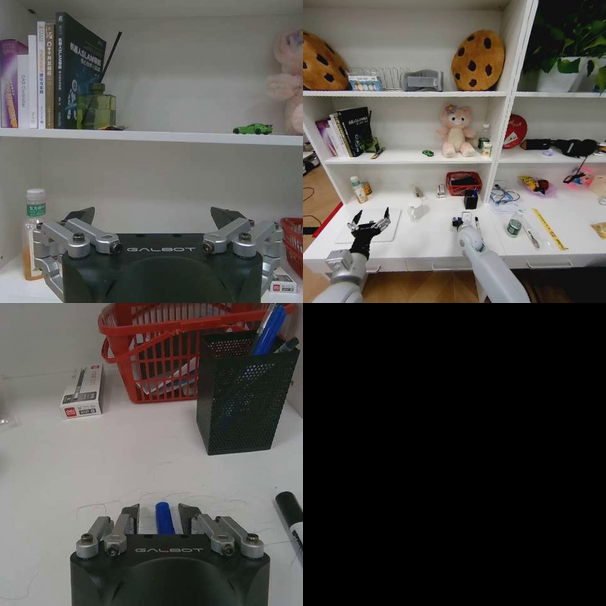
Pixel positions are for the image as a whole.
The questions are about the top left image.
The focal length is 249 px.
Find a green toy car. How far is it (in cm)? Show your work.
Location: (253, 129)
Opposite edges: (233, 129), (272, 129)
Size in pixels = 272 - 233 = 39 px
Physical size ~ 8.1 cm
Depth = focal length * physical size / size in pixels = 249 * 8.1 / 39 = 51.7 cm
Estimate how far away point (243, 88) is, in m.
0.688
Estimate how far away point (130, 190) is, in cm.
75.1
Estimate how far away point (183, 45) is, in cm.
69.6
